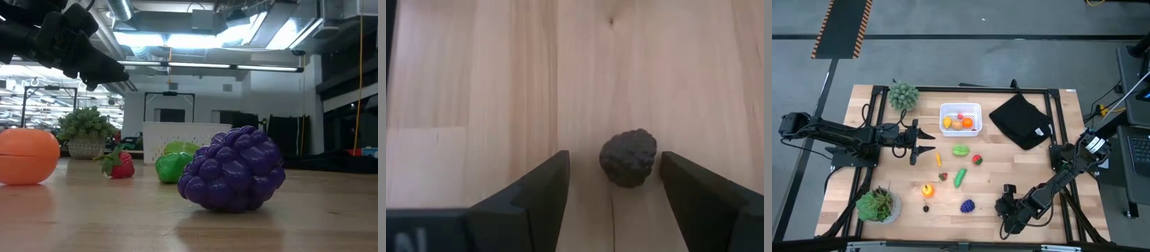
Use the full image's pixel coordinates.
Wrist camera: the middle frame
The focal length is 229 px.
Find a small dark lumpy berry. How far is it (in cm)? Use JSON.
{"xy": [628, 158], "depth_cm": 9.1}
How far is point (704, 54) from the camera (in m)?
0.111
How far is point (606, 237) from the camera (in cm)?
10.0
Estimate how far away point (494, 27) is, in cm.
11.8
